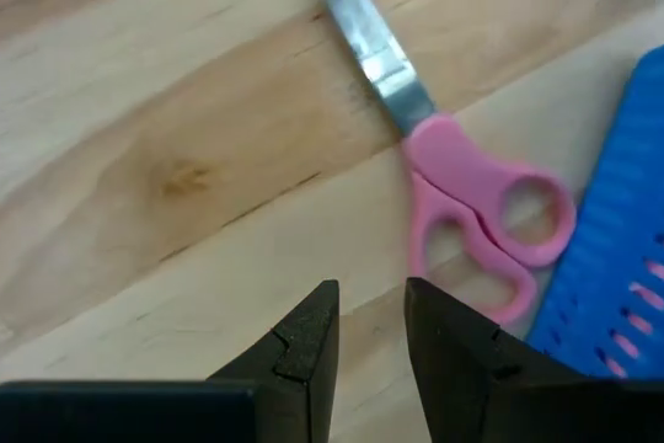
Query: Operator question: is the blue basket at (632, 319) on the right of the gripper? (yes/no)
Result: Yes.
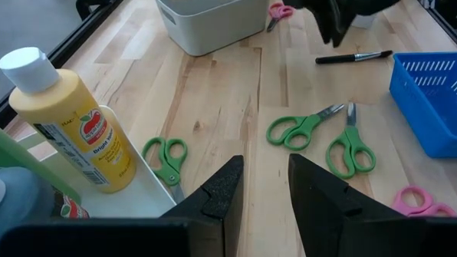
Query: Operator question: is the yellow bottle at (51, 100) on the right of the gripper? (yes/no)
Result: No.
